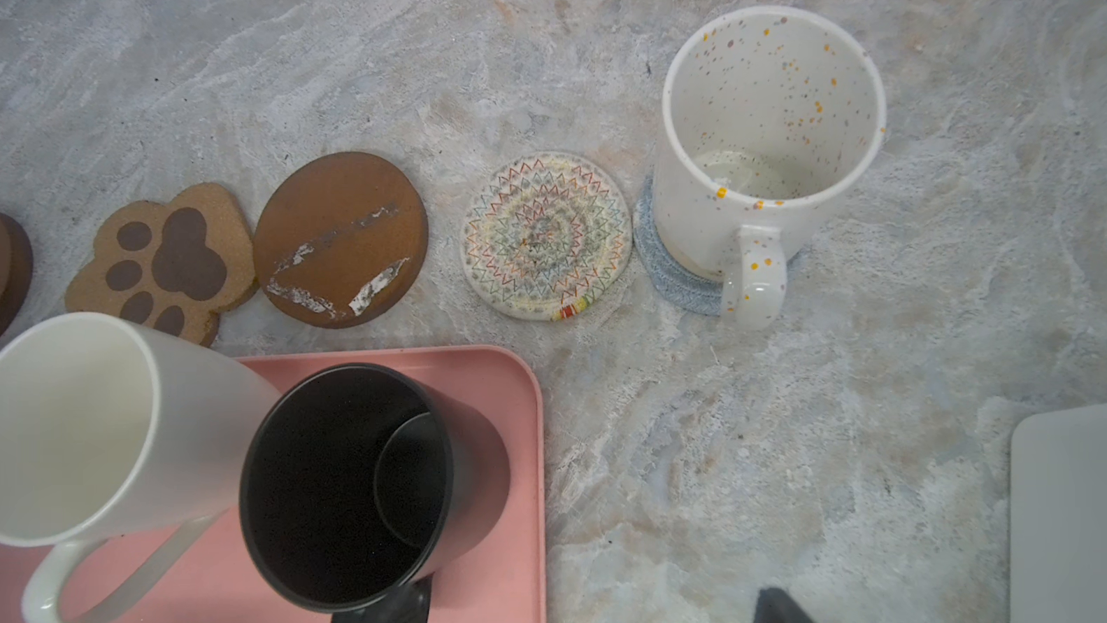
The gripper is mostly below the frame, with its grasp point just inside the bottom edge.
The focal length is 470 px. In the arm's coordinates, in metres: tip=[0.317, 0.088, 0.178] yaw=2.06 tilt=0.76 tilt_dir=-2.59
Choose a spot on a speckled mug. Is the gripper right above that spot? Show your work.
Speckled mug: pixel (773, 87)
Where the gripper would land: (614, 542)
Offset right in the picture: about 0.084 m
Offset up in the picture: about 0.207 m
Picture right, in the arm's axes = (cos(yaw), sin(yaw)) = (cos(2.06), sin(2.06)) = (-0.470, 0.883)
Picture up, in the arm's axes = (-sin(yaw), cos(yaw)) = (-0.883, -0.470)
Move = offset right * picture right + offset up * picture up = 0.084 * (-0.470, 0.883) + 0.207 * (-0.883, -0.470) = (-0.222, -0.023) m
New position = tip + move = (0.317, 0.088) + (-0.222, -0.023) = (0.095, 0.065) m
Length of the move = sqrt((-0.222)^2 + (-0.023)^2) = 0.223 m
Lined up (within 0.02 m)? 0.223 >= 0.02, so no
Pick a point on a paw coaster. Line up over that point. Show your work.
Paw coaster: pixel (167, 276)
Where the gripper would land: (614, 542)
Offset right in the picture: about -0.289 m
Offset up in the picture: about 0.148 m
Picture right, in the arm's axes = (cos(yaw), sin(yaw)) = (cos(2.06), sin(2.06)) = (-0.470, 0.883)
Picture up, in the arm's axes = (-sin(yaw), cos(yaw)) = (-0.883, -0.470)
Move = offset right * picture right + offset up * picture up = -0.289 * (-0.470, 0.883) + 0.148 * (-0.883, -0.470) = (0.005, -0.325) m
New position = tip + move = (0.317, 0.088) + (0.005, -0.325) = (0.322, -0.237) m
Length of the move = sqrt(0.005^2 + (-0.325)^2) = 0.325 m
Already lined up (within 0.02 m)? 0.325 >= 0.02, so no
